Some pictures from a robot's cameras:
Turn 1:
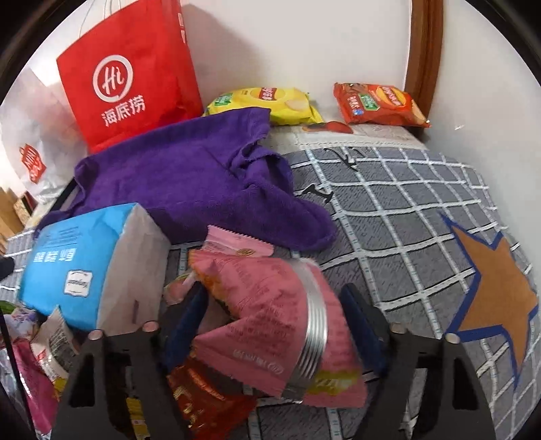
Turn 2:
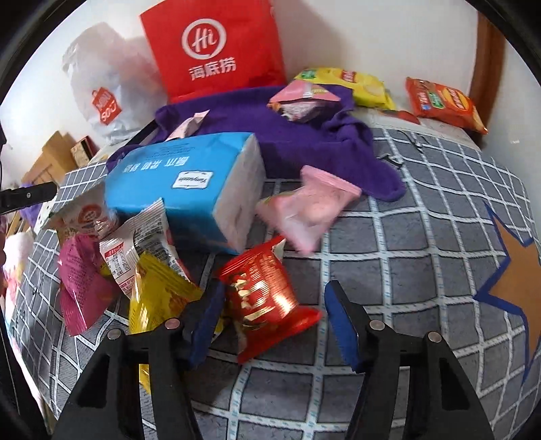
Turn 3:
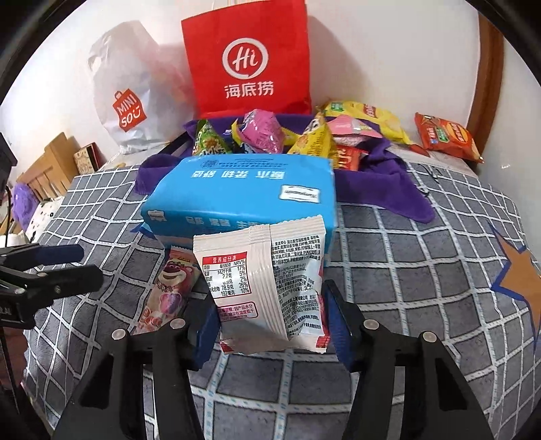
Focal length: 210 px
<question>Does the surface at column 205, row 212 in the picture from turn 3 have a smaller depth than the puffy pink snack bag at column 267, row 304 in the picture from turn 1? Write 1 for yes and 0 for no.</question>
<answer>0</answer>
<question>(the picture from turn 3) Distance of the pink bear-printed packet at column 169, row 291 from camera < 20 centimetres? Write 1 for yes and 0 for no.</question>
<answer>1</answer>
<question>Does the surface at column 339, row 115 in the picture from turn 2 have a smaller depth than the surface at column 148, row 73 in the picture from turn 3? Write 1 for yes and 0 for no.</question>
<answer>1</answer>
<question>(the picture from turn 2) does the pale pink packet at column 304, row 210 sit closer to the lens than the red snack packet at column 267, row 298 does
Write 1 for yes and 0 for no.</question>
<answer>0</answer>
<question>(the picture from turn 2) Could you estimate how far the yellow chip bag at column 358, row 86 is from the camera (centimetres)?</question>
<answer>27.5 centimetres</answer>
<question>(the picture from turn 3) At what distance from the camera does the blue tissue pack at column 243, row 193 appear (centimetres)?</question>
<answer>14.4 centimetres</answer>
